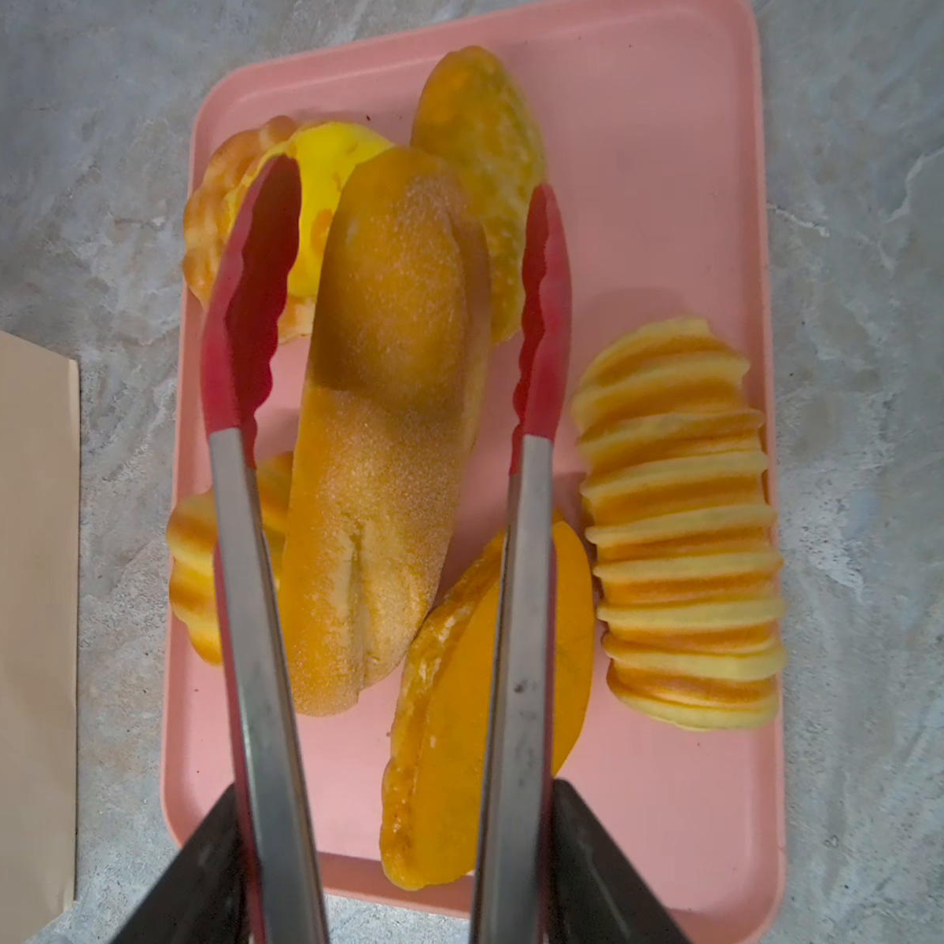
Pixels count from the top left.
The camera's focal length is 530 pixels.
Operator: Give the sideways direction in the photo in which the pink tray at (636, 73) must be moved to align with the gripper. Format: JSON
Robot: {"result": "left"}
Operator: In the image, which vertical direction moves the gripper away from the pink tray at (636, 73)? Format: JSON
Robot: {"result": "down"}
